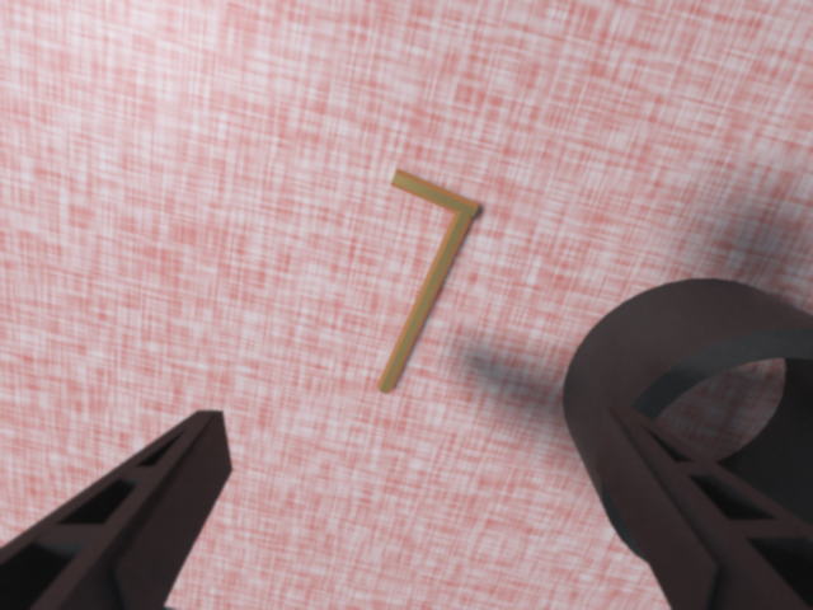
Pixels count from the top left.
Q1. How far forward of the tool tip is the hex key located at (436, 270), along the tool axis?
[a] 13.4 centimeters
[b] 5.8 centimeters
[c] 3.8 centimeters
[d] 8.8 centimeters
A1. [d]

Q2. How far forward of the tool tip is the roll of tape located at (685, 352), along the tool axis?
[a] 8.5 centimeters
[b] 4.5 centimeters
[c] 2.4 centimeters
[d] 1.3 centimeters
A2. [b]

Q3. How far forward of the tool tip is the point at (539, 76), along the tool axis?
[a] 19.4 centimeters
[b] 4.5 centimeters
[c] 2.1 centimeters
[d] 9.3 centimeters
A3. [d]

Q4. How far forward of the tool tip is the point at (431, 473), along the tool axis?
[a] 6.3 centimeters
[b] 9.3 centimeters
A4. [b]

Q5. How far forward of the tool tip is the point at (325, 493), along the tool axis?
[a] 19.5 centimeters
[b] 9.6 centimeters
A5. [b]

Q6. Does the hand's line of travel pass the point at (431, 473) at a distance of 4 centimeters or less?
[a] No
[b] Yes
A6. [a]

